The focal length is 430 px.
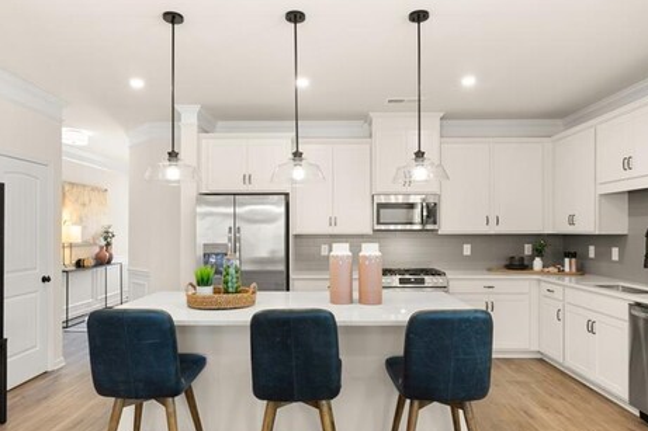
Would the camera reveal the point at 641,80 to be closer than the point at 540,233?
Yes

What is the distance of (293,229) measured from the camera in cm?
482

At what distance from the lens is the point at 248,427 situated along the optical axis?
2.61 m

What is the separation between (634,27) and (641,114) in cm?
94

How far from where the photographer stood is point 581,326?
3803 mm

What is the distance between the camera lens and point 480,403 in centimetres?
343

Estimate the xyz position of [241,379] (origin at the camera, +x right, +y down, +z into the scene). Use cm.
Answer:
(-50, 99, 260)

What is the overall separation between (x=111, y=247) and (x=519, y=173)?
6.67m

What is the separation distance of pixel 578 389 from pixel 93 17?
15.2 feet

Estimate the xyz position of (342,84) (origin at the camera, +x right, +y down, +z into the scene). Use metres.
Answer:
(0.16, -1.16, 3.88)

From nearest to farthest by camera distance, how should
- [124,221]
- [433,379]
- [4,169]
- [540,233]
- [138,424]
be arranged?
[433,379]
[138,424]
[4,169]
[540,233]
[124,221]

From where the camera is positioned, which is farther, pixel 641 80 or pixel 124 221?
pixel 124 221

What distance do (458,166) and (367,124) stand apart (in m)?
1.15

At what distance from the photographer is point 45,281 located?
4.16m

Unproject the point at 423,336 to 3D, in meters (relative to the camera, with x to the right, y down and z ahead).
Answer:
(0.46, 0.56, 1.99)

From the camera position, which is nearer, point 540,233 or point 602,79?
point 602,79

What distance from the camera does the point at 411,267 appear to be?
5123 mm

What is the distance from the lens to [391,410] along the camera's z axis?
261 centimetres

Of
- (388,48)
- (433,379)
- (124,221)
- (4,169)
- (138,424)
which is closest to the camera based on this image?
(433,379)

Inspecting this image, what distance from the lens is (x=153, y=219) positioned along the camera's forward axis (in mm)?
5495

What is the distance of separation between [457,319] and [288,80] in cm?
259

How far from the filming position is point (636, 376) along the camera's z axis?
3.11m

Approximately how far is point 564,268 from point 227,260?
3902 mm
